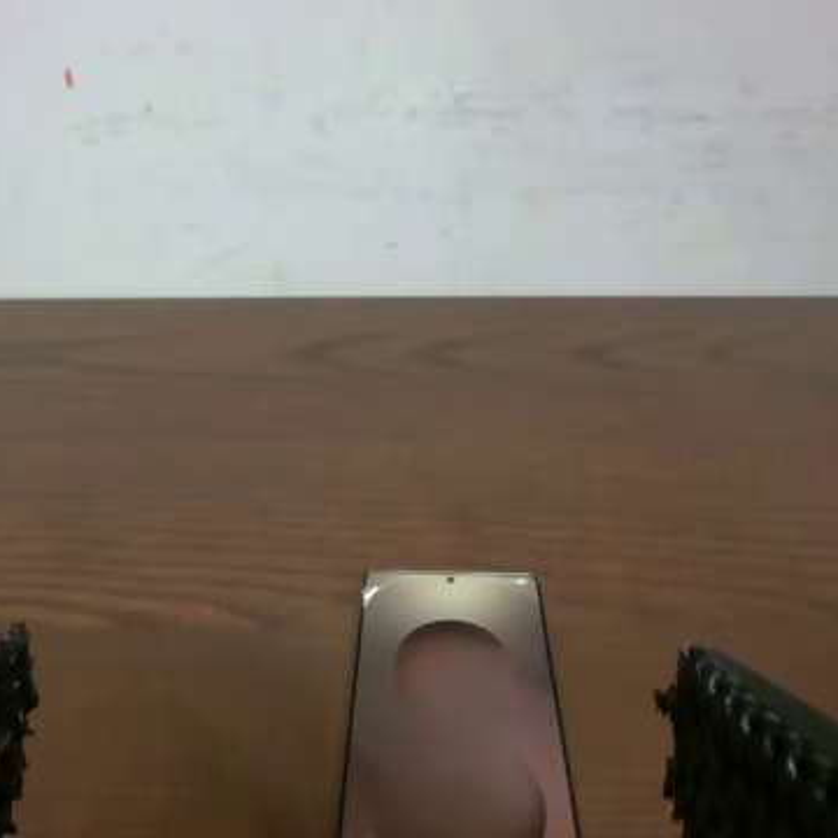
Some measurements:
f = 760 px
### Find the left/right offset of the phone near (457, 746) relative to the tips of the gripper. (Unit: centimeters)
right by 3.3cm

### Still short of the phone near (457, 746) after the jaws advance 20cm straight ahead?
no

